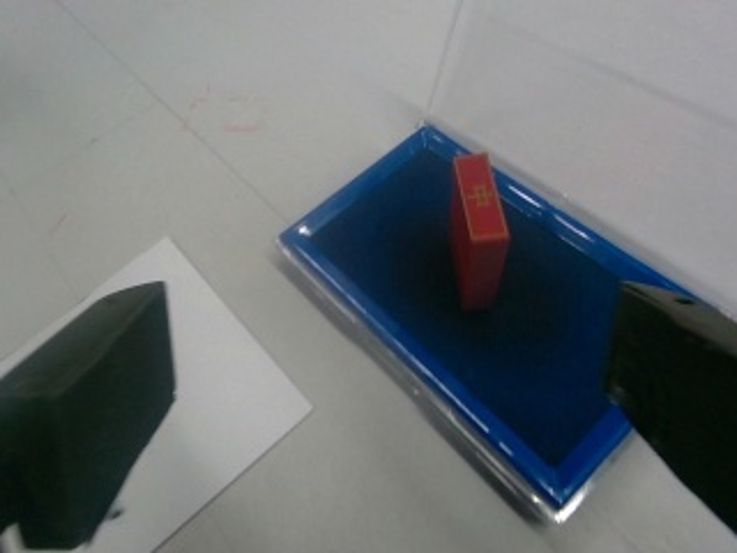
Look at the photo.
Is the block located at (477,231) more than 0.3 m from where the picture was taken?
no
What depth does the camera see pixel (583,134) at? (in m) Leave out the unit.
0.229
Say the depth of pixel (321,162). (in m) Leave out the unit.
0.237
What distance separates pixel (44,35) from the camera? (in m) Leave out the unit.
0.322
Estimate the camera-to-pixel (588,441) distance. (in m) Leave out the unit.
0.149
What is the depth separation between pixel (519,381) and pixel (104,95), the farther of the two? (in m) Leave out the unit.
0.123
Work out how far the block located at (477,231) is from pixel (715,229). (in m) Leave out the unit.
0.119
